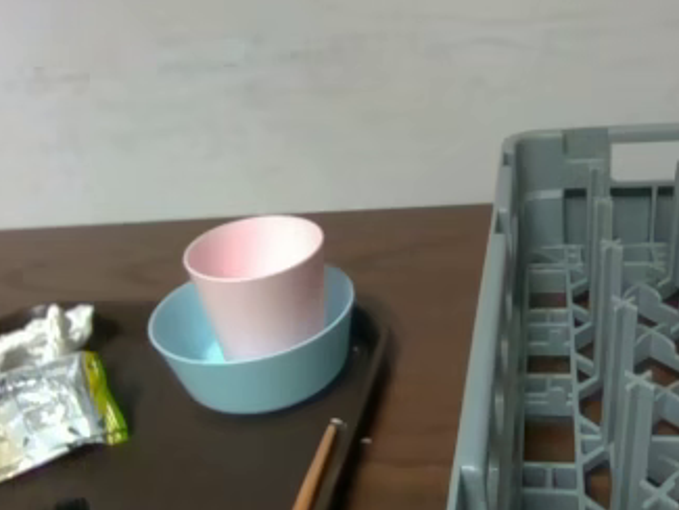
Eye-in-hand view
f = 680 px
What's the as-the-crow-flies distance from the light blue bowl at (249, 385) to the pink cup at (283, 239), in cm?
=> 8.6
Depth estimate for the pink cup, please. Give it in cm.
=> 38.8
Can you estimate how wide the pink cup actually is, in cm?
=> 6.5
